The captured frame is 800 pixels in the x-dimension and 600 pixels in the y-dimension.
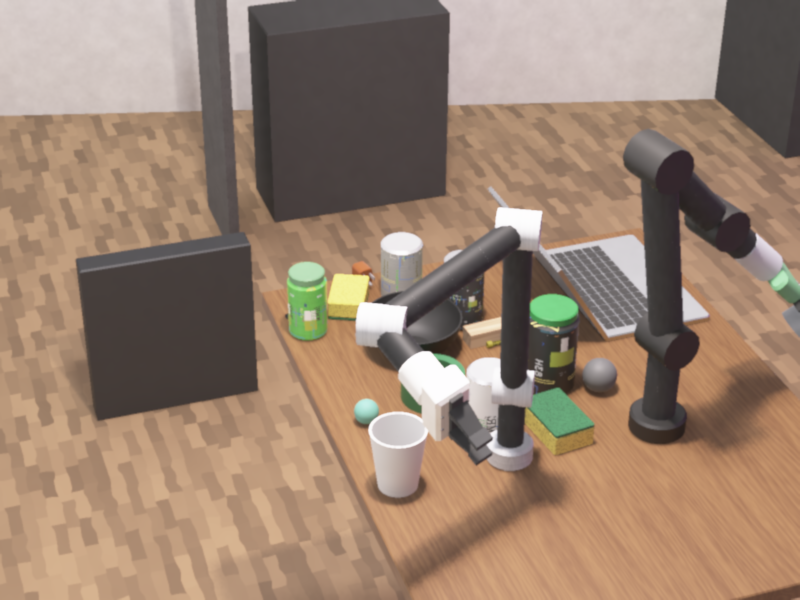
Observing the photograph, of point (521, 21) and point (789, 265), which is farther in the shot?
point (521, 21)

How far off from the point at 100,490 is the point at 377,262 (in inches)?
49.40

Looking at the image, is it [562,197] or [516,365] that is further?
[562,197]

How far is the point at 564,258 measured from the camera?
2946 millimetres

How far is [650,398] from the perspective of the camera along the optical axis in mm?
2477

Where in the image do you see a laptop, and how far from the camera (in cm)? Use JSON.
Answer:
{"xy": [607, 282], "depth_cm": 287.6}

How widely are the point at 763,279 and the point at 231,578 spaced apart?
1585 millimetres

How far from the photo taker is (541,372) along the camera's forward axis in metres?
2.57

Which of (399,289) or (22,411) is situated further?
(22,411)

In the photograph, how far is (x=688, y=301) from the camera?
282.6 cm

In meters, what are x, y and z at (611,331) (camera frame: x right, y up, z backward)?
(0.365, -0.054, -2.743)

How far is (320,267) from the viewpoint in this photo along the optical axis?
270.0 centimetres

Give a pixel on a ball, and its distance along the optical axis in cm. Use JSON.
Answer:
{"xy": [599, 375], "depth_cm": 257.7}

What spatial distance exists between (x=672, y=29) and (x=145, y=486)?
2.71 metres

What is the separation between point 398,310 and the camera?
202.6 centimetres

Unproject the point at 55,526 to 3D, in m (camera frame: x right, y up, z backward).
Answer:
(-0.808, -0.531, -3.728)

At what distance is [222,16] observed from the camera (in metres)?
4.37

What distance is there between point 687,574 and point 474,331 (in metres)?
0.64

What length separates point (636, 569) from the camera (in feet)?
7.39
